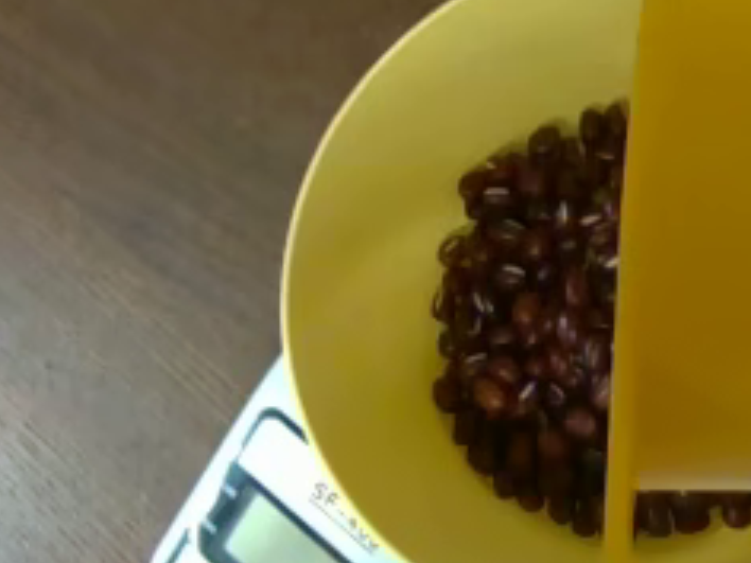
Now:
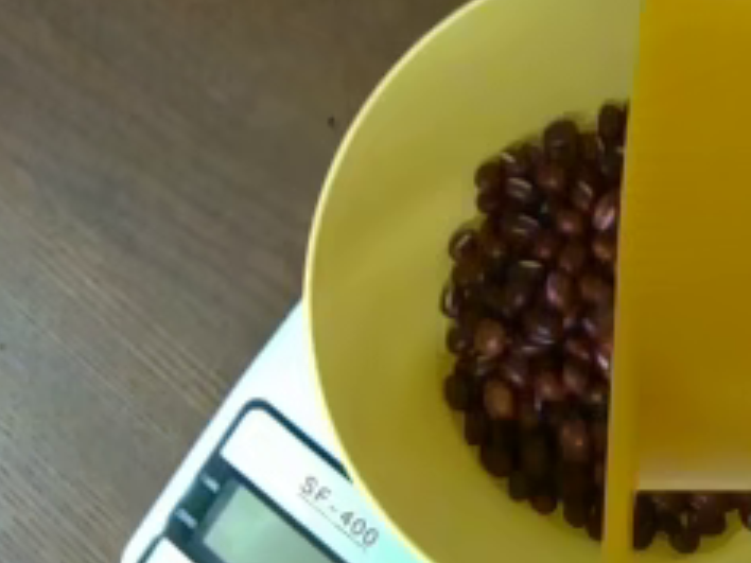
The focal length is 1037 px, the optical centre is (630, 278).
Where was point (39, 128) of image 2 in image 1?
[83, 161]
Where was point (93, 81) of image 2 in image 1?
[131, 114]
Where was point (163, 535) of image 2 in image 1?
[187, 542]
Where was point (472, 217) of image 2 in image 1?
[462, 224]
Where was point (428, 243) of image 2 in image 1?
[418, 249]
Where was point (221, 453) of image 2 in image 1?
[239, 462]
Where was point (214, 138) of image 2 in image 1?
[240, 163]
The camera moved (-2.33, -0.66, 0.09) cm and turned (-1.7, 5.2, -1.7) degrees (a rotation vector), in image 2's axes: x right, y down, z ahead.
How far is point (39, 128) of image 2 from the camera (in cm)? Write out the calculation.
Same point in image 1: (83, 161)
Lens distortion: small
With the camera's turn undone = (83, 161) rotated by (1.7, -5.2, 1.7) degrees = (-42, 104)
Shift in x = -42 - 39 = -81 px
Pixels from centre = -42 - 630 = -672 px
Depth = (focal length * move right - pixels from centre * move ahead) / shift = (1037 * (-2.33) - (-672) * 0.09) / (-81) = (-2416.21 - (-60.48)) / (-81) = -2355.73 / (-81) = 29.1 cm
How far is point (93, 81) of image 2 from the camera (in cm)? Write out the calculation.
Same point in image 1: (131, 114)
Lens distortion: small
With the camera's turn undone = (131, 114) rotated by (1.7, -5.2, 1.7) degrees = (12, 56)
Shift in x = 12 - 93 = -81 px
Pixels from centre = 12 - 630 = -618 px
Depth = (focal length * move right - pixels from centre * move ahead) / shift = (1037 * (-2.33) - (-618) * 0.09) / (-81) = (-2416.21 - (-55.62)) / (-81) = -2360.59 / (-81) = 29.1 cm
